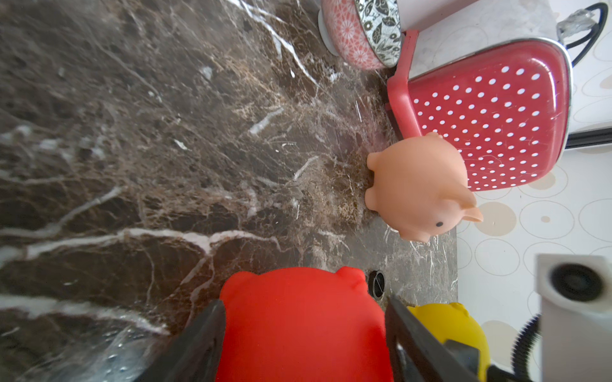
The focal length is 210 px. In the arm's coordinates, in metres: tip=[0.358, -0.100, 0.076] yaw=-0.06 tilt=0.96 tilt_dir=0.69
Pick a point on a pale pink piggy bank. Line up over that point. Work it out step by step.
Pale pink piggy bank: at (421, 198)
Where the gripper would land: (303, 311)
Error right in the image ≈ 0.177 m
Error up in the image ≈ 0.059 m
Image right, in the arm's axes = (cos(yaw), sin(yaw)) = (cos(-0.06), sin(-0.06)) = (0.998, -0.060)
Image up, in the arm's axes = (-sin(yaw), cos(yaw)) = (0.060, 0.998)
Move = error right · image right + error up · image up = 0.177 · (0.998, -0.060) + 0.059 · (0.060, 0.998) = (0.180, 0.048) m
Target = tip + move = (0.358, -0.100) + (0.180, 0.048) = (0.538, -0.052) m
Length of the move = √(0.180² + 0.048²) = 0.186 m
Lined up to begin with (within 0.02 m)? 0.186 ≥ 0.02, so no
